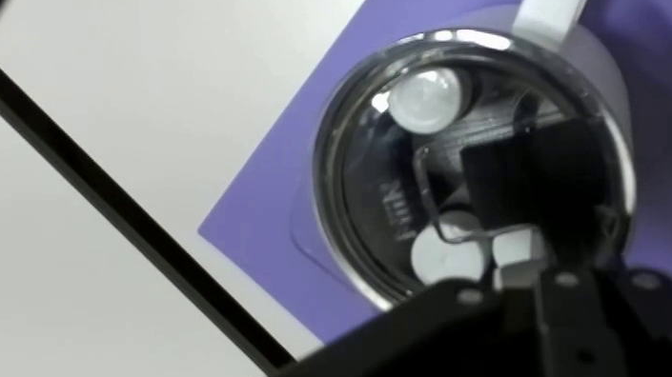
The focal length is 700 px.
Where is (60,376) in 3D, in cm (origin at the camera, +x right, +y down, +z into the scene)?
(-14.6, 10.2, 40.9)

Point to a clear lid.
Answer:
(375, 178)

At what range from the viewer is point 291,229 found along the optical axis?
0.320 metres

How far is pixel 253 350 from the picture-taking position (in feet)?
1.188

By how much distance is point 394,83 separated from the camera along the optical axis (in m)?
0.181

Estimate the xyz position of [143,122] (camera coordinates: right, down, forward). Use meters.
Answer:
(-0.085, -0.030, 0.333)

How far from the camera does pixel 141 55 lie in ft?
1.057

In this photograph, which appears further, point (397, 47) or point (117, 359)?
point (117, 359)

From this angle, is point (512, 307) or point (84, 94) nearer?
point (512, 307)

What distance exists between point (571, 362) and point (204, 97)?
24.9 cm

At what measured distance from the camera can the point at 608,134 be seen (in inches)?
6.34

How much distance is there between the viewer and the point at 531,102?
0.171m

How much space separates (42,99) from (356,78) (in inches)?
8.69

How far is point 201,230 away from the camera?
13.33 inches

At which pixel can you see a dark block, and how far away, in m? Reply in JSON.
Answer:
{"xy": [534, 175], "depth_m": 0.174}

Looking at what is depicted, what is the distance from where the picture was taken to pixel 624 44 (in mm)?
240

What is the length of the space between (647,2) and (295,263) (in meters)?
0.186

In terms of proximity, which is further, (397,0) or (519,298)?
(397,0)

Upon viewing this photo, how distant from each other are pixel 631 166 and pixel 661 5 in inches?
3.97
